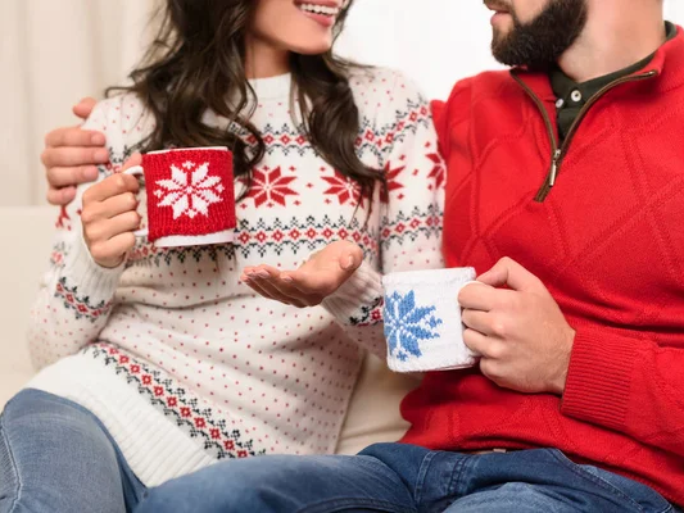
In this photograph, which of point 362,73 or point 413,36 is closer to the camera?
point 362,73

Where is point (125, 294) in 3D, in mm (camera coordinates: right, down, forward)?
(-329, 58, 1397)

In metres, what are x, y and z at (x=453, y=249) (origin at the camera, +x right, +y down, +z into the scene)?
(0.16, -0.01, 1.32)

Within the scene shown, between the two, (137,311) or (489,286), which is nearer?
(489,286)

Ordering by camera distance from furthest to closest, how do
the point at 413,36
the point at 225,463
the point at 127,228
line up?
the point at 413,36 > the point at 127,228 > the point at 225,463

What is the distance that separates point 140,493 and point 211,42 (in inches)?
26.6

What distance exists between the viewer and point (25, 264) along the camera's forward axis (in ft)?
5.75

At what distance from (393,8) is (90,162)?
77cm

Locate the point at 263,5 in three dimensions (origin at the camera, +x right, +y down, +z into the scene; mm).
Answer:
(-118, -380, 1391)

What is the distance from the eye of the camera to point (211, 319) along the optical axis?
4.38 ft

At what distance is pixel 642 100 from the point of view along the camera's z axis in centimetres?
120

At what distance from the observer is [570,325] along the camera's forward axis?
1.17 meters

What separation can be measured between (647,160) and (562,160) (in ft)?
0.35

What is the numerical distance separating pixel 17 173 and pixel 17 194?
0.05 meters

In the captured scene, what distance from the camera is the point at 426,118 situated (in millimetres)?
1440

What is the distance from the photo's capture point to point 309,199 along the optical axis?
1.33m

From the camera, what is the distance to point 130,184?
1.22 meters

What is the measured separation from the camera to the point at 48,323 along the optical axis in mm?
1342

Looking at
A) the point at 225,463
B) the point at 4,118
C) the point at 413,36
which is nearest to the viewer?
the point at 225,463

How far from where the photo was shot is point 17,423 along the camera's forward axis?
1.16 metres

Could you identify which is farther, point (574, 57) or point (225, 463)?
point (574, 57)

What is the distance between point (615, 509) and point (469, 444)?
0.65 ft

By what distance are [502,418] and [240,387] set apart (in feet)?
1.22
